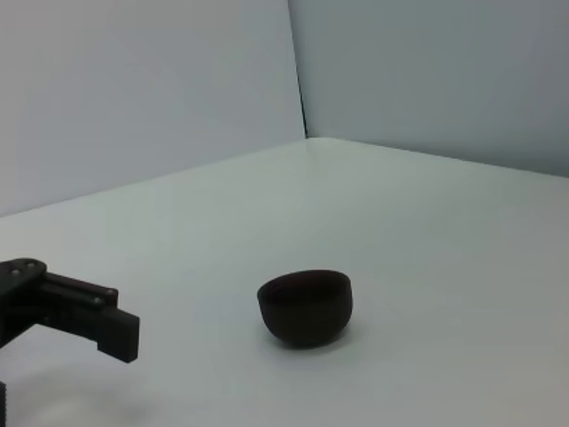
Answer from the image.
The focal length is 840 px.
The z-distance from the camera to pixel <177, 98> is 91.6 cm.
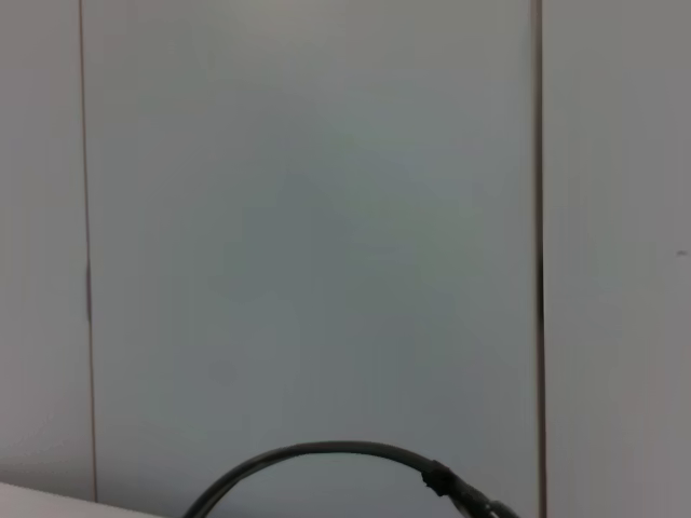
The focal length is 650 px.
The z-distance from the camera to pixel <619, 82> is 39.1 cm.
